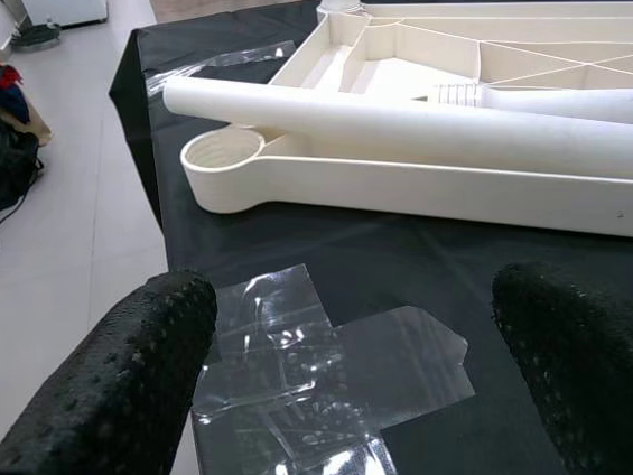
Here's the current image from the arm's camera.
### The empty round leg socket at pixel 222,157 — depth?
29.4 centimeters

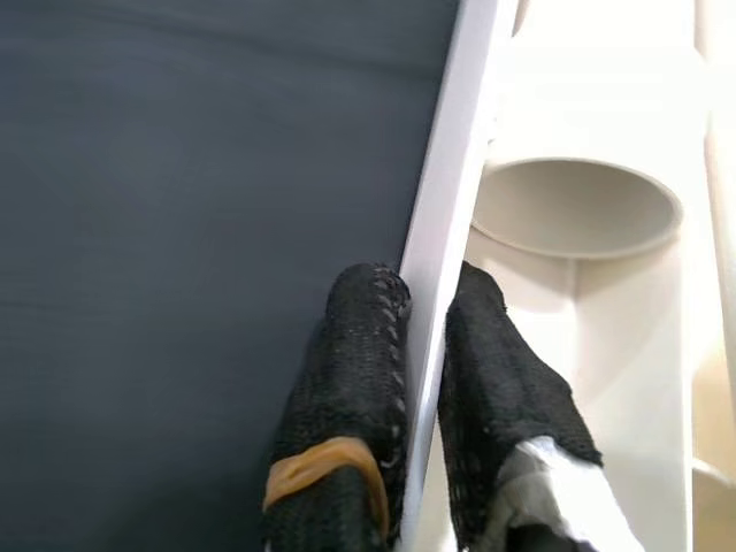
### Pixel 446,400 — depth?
7.0 centimeters

